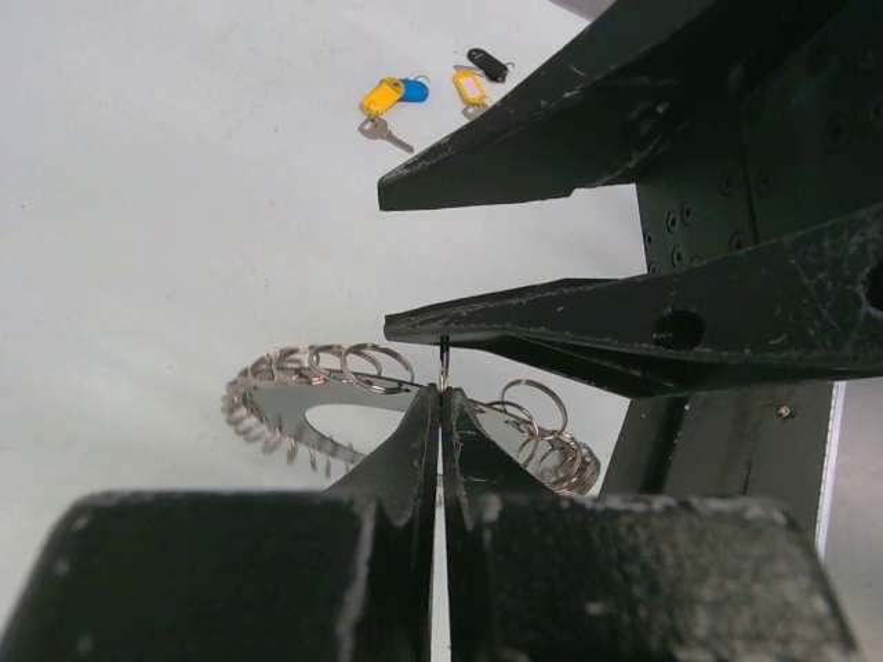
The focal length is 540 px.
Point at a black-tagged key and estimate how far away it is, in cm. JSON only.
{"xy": [494, 69], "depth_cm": 54.7}
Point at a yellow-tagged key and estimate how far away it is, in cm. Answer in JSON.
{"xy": [388, 93], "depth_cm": 50.0}
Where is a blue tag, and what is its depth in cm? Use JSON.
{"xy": [415, 88], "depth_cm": 50.8}
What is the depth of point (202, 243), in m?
0.404
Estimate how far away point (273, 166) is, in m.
0.447
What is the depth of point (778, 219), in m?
0.118
